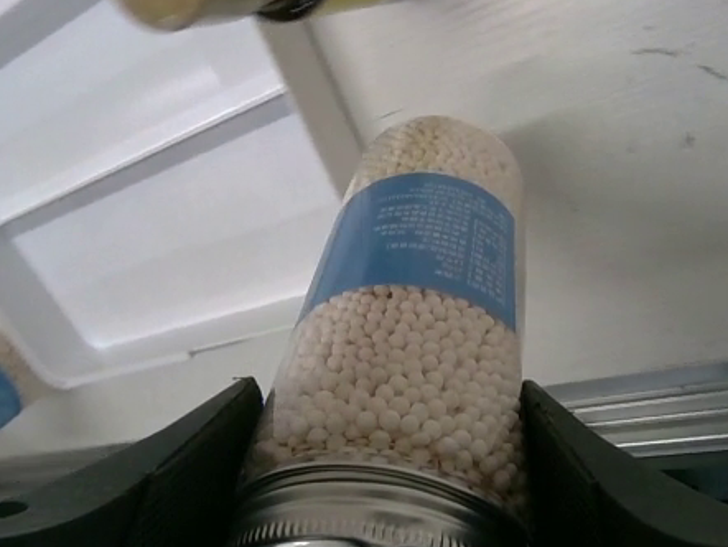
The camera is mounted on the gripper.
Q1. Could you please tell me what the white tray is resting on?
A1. A white surface

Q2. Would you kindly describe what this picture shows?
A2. Dark gripper jaws hold a clear bottle of small pale beads with a blue label, above a white surface with a white tray on it.

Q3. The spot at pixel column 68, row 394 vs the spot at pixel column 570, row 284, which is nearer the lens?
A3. The spot at pixel column 570, row 284.

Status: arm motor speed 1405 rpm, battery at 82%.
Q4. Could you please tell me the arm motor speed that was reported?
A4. 1405 rpm

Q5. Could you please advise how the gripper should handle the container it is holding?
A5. Hold it steadily with gentle, even pressure so that it neither slips nor gets squashed.

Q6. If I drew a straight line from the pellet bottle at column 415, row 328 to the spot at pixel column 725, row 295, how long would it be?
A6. 0.206 m.

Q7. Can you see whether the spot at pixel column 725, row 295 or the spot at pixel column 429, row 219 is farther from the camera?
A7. The spot at pixel column 725, row 295.

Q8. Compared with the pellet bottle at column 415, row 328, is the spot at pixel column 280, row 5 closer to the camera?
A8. No.

